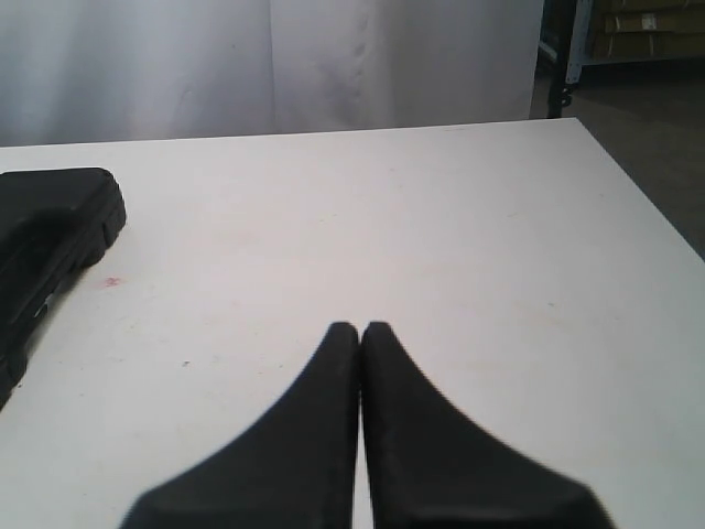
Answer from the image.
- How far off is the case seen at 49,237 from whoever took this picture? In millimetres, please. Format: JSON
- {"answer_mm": 437}
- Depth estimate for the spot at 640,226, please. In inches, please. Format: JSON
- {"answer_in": 18.6}
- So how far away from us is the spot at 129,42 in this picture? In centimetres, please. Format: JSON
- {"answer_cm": 75.9}
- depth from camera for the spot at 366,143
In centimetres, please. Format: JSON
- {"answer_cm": 65.0}
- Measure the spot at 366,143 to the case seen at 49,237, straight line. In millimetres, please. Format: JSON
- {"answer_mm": 354}
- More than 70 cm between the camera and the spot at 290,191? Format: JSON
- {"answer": false}
